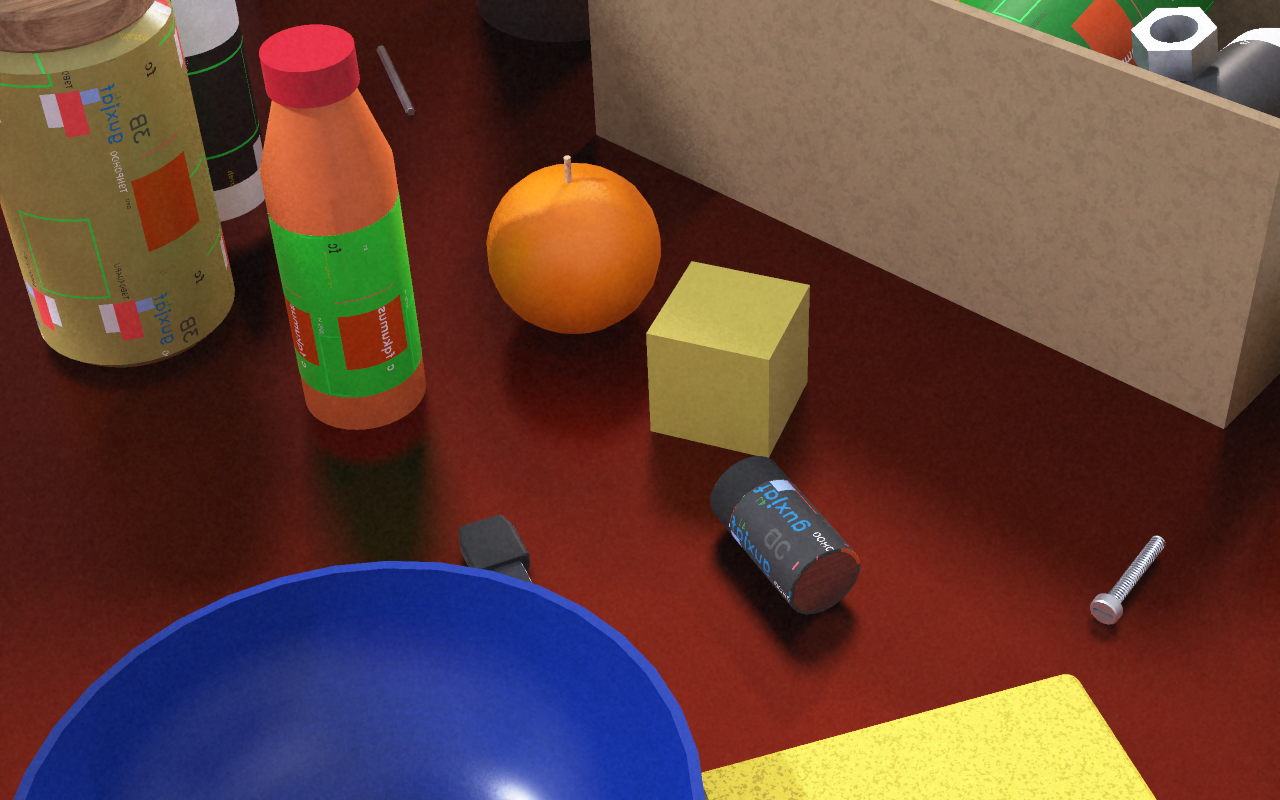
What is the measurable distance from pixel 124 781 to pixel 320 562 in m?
0.125

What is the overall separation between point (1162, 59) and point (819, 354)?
0.160 metres

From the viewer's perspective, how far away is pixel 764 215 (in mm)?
756

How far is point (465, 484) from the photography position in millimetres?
640

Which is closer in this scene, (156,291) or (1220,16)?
(156,291)

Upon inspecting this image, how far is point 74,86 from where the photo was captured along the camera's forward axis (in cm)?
61.4

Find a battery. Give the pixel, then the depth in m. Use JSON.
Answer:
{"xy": [785, 535], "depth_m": 0.581}

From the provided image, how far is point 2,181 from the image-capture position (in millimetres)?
649

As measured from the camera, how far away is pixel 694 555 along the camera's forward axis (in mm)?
610

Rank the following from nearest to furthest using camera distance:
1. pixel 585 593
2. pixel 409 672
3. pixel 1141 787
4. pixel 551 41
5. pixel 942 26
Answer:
pixel 1141 787
pixel 409 672
pixel 585 593
pixel 942 26
pixel 551 41

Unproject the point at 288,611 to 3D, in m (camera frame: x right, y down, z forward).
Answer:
(-0.099, 0.060, 0.529)

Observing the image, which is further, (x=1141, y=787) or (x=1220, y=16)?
(x=1220, y=16)

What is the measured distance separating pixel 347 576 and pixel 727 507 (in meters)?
0.133

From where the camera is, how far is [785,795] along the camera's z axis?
0.497m

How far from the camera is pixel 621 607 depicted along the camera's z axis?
0.593m

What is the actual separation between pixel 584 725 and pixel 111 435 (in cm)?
24.1

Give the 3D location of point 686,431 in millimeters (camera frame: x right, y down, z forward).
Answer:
(16, 11, 651)

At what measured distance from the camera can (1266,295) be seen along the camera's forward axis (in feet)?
2.035
